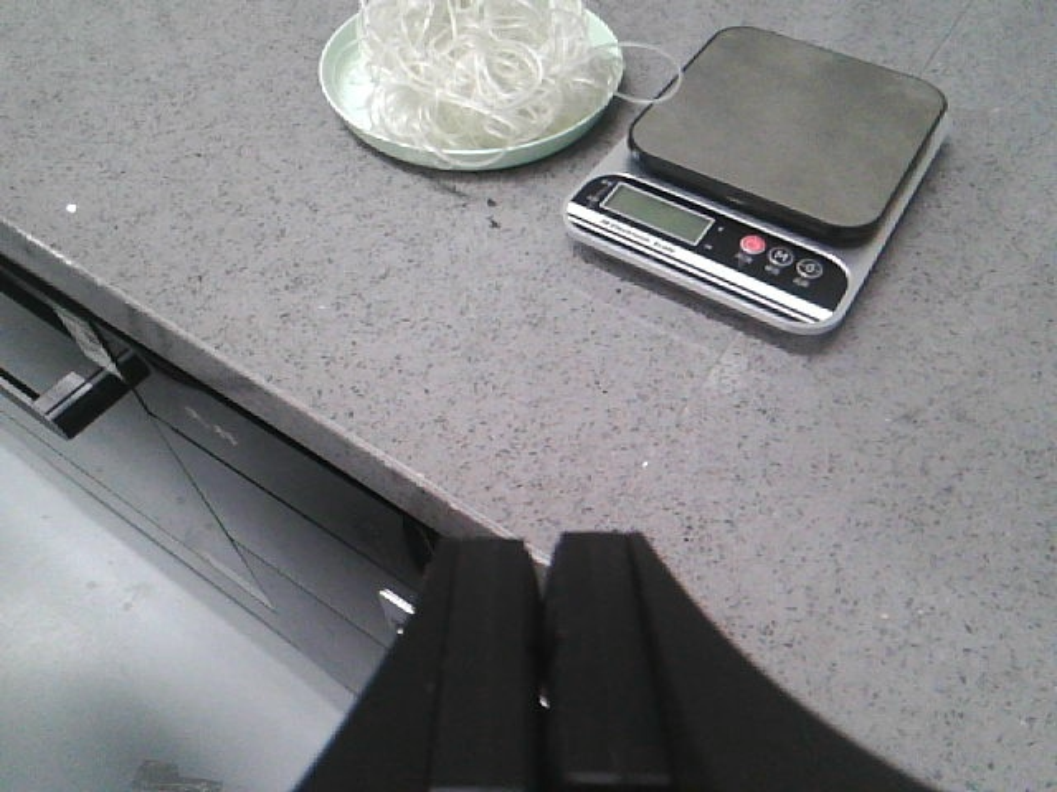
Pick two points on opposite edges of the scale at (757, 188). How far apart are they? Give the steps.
Physical size ~ 14.0 cm
Edges: (645, 112), (894, 226)
Size in the image = sqrt((894 - 645)**2 + (226 - 112)**2) = 274 px
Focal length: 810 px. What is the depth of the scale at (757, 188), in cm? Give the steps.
Distance = focal length * physical size / size in the image = 810 * 14.0 / 274 = 41.4 cm
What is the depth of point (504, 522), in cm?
33.1
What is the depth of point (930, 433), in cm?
35.8
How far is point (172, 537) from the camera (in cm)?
107.2
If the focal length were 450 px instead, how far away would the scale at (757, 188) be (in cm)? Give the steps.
Distance = focal length * physical size / size in the image = 450 * 14.0 / 274 = 23.0 cm
